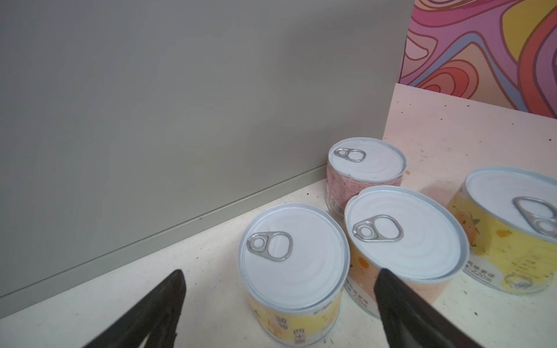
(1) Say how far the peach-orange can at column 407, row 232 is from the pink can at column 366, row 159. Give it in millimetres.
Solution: 83 mm
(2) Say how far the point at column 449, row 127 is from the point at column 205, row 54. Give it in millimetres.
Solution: 412 mm
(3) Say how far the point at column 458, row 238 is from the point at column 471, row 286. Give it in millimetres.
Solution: 70 mm
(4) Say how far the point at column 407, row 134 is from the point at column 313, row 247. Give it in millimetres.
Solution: 309 mm
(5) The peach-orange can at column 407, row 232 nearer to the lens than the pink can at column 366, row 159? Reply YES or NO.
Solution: YES
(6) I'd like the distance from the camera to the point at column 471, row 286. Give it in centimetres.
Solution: 16.0 cm
